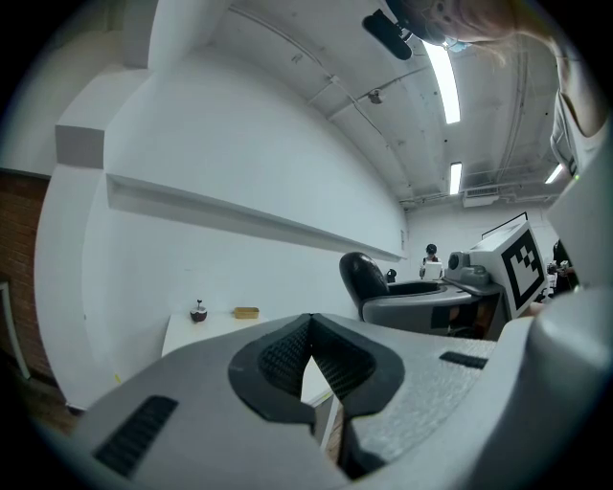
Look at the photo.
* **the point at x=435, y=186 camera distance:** 3.17 m.
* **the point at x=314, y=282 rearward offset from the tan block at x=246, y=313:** 0.62 m.
